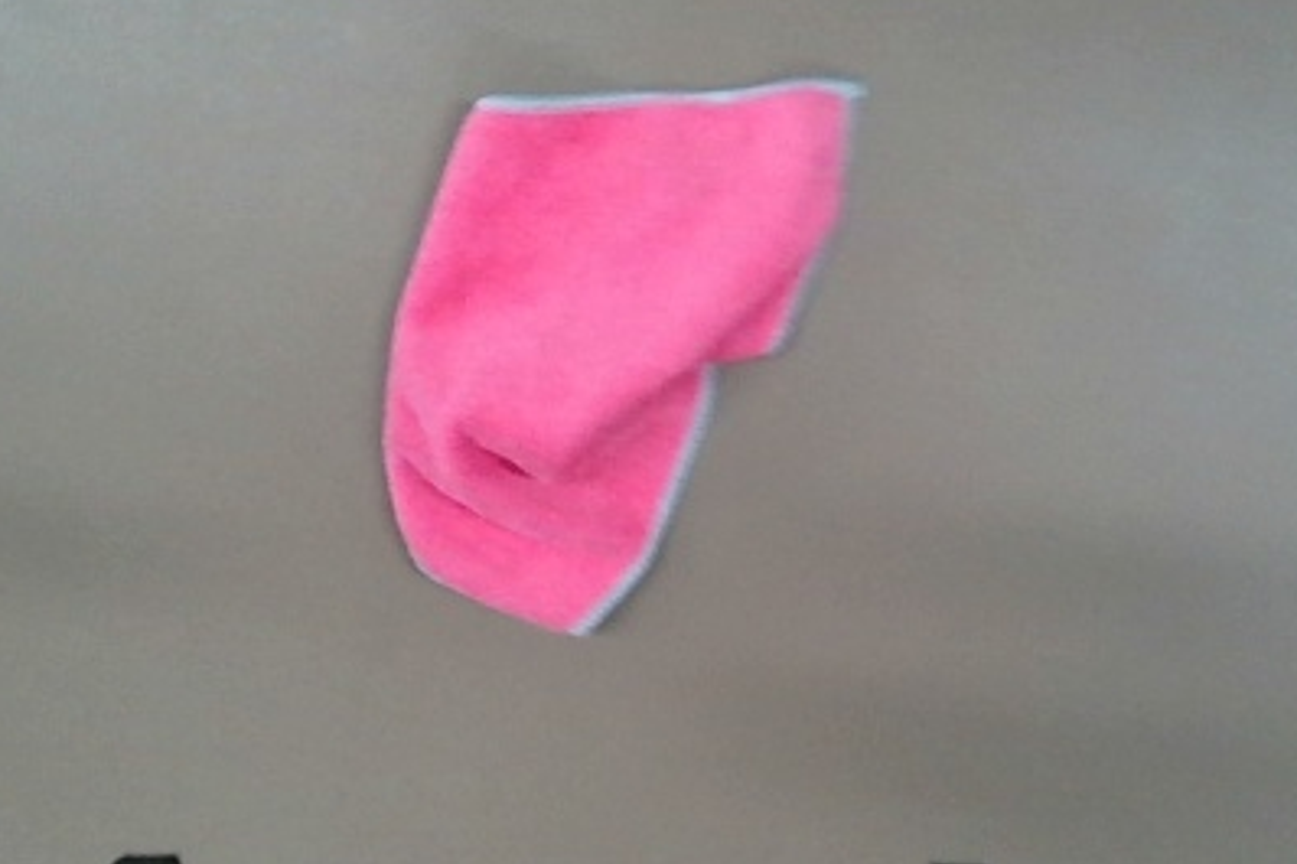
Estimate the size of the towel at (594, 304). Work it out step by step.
Physical size: about 22.2 cm
Edges: (478, 597), (680, 92)
Apparent size = sqrt((680 - 478)^2 + (597 - 92)^2) = 544 px
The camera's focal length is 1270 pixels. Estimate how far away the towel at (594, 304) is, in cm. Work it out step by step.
Distance from the camera = focal length * physical size / apparent size = 1270 * 22.2 / 544 = 51.8 cm
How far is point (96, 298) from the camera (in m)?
0.510
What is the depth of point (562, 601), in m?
0.528
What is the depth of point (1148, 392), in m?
0.519
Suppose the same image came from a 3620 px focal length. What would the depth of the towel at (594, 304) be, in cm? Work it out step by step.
Distance from the camera = focal length * physical size / apparent size = 3620 * 22.2 / 544 = 147.7 cm
